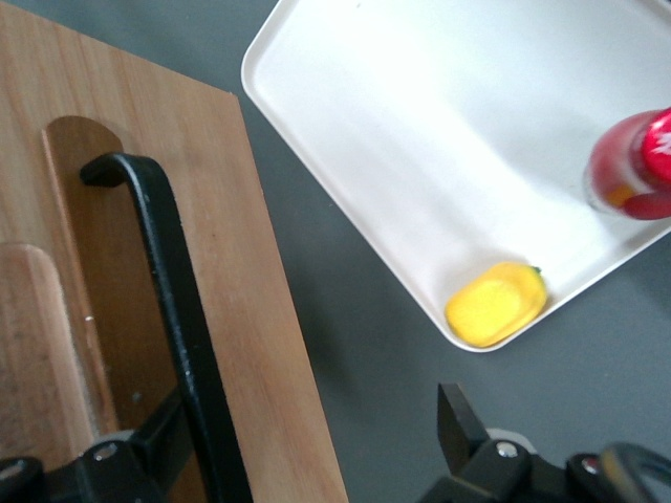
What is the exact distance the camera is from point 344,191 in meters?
0.398

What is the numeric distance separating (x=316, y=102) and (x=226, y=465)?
14.04 inches

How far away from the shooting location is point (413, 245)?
0.371 m

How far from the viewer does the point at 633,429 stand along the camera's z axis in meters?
0.302

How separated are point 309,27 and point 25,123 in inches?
12.82

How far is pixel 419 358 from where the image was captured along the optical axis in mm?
378

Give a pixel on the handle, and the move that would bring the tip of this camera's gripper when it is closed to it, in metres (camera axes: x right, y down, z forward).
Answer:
[172,304], offset (-0.040, -0.038, -0.035)

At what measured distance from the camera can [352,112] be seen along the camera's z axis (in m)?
0.386

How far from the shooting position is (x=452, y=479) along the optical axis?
78 millimetres

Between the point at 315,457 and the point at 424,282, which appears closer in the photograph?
the point at 315,457

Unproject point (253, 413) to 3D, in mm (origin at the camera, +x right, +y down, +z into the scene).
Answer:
(-38, 71, 176)

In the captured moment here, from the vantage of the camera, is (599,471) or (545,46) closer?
(599,471)

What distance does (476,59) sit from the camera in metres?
0.330

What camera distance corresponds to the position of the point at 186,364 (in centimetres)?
11.8

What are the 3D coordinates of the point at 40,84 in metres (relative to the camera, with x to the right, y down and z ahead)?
(-0.108, -0.061, 0.145)

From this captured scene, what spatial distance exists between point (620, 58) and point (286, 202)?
0.308 meters

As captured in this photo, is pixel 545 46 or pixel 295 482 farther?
pixel 545 46

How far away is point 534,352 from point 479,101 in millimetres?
212
